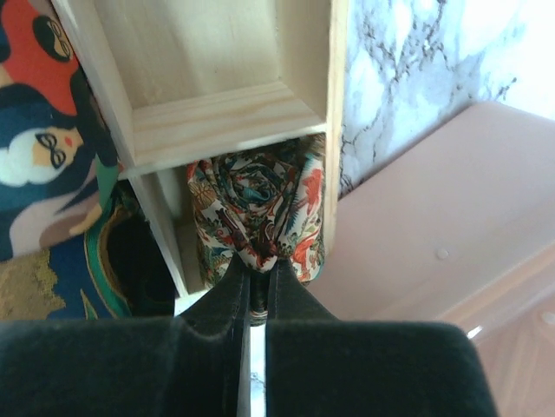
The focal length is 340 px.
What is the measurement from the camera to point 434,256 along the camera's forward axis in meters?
0.162

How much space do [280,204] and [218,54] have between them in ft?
0.248

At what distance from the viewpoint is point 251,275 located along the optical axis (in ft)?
0.368

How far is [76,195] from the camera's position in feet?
0.272

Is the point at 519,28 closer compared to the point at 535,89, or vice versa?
the point at 519,28

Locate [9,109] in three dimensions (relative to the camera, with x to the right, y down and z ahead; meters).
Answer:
(-0.055, -0.021, 0.069)

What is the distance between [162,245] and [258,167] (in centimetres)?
5.0

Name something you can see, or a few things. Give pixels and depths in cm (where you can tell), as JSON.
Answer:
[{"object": "rolled tie", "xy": [259, 204]}, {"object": "wooden box", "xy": [217, 117], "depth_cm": 13.9}, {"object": "pink box", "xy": [416, 234], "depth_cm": 17.6}]

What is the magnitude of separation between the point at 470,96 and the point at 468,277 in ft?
0.434

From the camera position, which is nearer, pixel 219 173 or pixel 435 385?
pixel 435 385

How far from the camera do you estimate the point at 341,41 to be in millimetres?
112

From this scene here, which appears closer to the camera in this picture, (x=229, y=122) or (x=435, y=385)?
(x=435, y=385)

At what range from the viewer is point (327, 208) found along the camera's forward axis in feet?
0.531

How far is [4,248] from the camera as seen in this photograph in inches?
2.99

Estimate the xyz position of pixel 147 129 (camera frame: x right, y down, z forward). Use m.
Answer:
(-0.052, -0.032, 0.134)

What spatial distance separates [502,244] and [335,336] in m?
0.148

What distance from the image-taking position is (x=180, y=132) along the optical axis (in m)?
0.131

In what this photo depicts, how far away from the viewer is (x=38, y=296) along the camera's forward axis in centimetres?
9.5
